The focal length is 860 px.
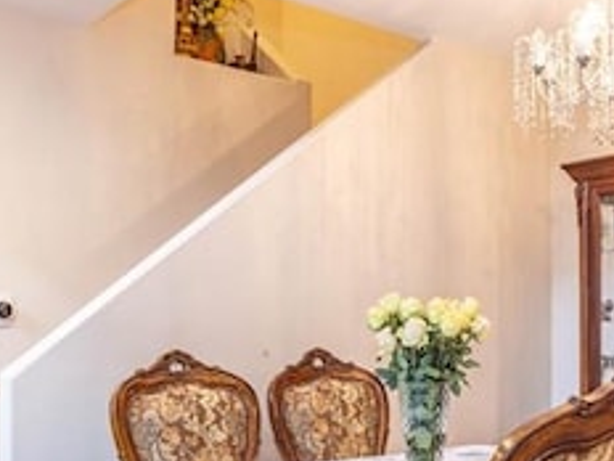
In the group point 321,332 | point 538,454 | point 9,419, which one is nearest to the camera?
point 538,454

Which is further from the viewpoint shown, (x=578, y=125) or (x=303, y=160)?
(x=578, y=125)

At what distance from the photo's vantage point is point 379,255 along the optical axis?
13.7 feet

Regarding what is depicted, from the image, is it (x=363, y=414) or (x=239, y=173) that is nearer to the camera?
(x=363, y=414)

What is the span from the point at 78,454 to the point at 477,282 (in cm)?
228

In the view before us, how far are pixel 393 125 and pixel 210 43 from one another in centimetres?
127

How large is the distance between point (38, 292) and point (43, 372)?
101 cm

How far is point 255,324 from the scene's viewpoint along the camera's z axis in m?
3.68

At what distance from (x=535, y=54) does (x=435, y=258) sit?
1614mm

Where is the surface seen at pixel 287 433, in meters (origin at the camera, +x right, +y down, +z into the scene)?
(-0.07, 0.75, 3.10)

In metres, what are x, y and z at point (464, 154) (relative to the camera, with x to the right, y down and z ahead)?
(0.83, -0.38, 4.55)

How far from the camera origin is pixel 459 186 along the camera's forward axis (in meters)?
4.50

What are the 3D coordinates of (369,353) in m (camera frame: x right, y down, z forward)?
(0.30, 0.59, 4.04)

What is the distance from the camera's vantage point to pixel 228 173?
483 cm

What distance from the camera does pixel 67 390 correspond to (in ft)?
10.4

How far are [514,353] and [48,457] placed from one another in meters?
2.54

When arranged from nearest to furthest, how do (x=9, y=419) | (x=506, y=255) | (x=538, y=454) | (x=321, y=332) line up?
(x=538, y=454)
(x=9, y=419)
(x=321, y=332)
(x=506, y=255)

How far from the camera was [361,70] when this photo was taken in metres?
6.00

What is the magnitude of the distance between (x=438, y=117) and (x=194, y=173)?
130cm

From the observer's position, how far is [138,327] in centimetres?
337

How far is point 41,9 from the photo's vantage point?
413 centimetres

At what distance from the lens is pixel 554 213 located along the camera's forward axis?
4.84 m

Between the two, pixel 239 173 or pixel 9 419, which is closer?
pixel 9 419
